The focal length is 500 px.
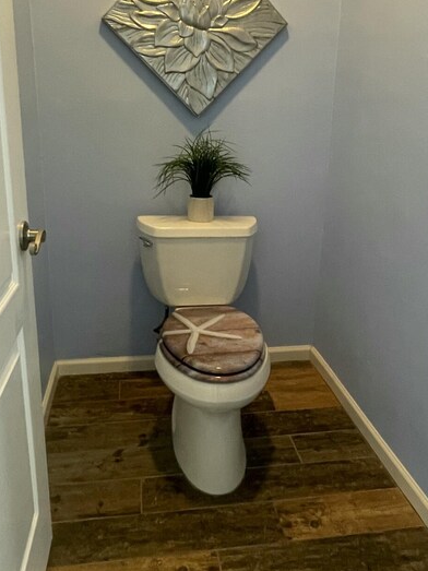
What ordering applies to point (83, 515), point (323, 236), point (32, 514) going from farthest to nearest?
point (323, 236)
point (83, 515)
point (32, 514)

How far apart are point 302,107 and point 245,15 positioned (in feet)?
1.39

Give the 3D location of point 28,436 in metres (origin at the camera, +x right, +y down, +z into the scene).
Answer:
(-0.42, 0.34, 1.17)

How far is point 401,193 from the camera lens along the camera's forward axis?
1.55 m

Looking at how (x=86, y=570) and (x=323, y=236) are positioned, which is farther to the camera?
(x=323, y=236)

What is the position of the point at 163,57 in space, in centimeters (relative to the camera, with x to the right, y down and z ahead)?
(-19, -86, 180)

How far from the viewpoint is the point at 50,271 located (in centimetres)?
204

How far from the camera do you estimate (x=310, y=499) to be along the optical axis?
5.40ft

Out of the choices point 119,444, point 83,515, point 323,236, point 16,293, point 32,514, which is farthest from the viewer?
point 323,236

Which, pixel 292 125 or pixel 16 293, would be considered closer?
pixel 16 293

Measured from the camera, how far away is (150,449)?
1.83 m

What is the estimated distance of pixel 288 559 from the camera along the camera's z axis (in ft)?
4.75

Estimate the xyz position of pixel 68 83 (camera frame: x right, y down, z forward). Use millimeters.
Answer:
(-549, -763, 1798)

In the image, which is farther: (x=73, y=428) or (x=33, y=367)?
(x=73, y=428)

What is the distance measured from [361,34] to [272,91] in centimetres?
39

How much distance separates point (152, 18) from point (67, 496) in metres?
1.66

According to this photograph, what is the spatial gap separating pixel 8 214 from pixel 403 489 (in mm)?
1472

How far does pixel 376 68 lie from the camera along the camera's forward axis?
1.64m

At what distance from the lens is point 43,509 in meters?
1.31

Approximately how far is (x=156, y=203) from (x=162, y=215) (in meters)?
0.06

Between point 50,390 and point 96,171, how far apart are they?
900mm

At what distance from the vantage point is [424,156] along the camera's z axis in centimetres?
141

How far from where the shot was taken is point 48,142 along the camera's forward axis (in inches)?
73.5
